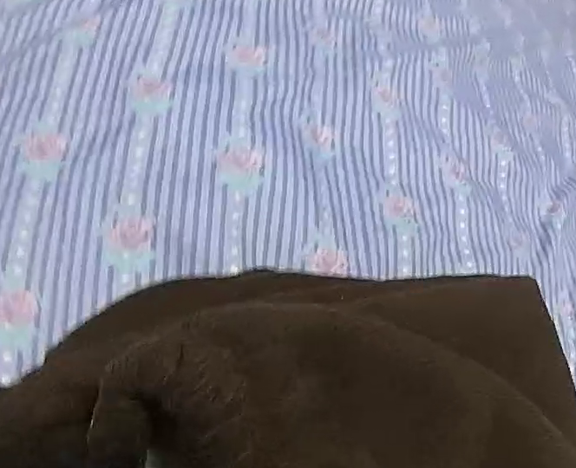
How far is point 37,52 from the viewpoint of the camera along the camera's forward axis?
0.269 meters

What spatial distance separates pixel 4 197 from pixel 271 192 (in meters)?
0.133

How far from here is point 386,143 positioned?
32.7 centimetres

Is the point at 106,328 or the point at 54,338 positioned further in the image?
the point at 54,338

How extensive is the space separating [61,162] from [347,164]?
0.512ft

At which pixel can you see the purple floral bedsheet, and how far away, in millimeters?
[171, 70], 289 millimeters

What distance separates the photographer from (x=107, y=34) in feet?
0.947

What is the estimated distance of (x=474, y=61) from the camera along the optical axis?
16.43 inches

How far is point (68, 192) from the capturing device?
9.49 inches

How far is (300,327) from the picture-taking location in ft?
0.466

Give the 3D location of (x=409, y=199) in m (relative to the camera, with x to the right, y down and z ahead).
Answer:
(0.072, -0.022, 0.314)

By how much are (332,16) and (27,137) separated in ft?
0.751

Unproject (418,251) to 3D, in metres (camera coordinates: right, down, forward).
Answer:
(0.074, 0.008, 0.300)

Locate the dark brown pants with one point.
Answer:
(344, 425)

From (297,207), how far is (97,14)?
0.172 metres

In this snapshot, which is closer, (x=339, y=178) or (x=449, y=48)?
(x=339, y=178)

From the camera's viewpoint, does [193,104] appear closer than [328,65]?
Yes

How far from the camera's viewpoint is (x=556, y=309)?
0.332 m

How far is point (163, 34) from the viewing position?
0.300 m
